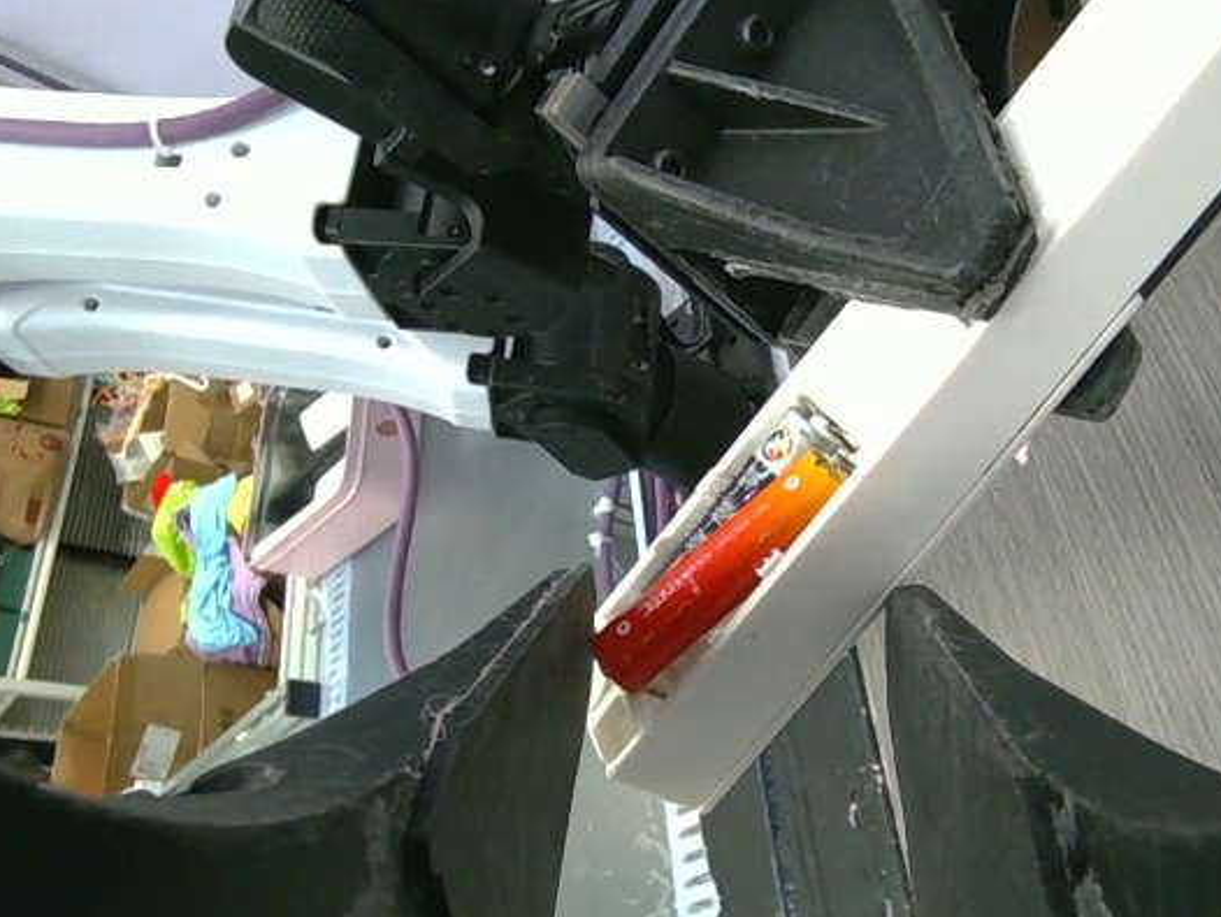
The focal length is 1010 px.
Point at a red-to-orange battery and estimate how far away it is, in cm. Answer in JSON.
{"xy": [706, 583], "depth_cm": 14.0}
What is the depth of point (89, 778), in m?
2.21
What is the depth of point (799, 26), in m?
0.18
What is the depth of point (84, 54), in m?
0.60
